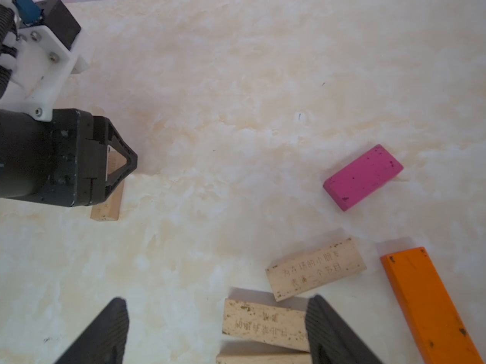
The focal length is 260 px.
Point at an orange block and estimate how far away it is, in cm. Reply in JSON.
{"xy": [452, 359], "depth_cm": 16.8}
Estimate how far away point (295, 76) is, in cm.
30.6
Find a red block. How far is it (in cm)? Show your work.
Pixel: (363, 177)
Edges: (332, 198), (392, 156)
Apparent size = √((392 - 332)² + (198 - 156)²) = 73 px
Real size ≈ 6.3 cm
Depth = focal length · real size / apparent size = 260 · 6.3 / 73 = 22.4 cm
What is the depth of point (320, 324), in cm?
8.2
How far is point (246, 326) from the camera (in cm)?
20.4
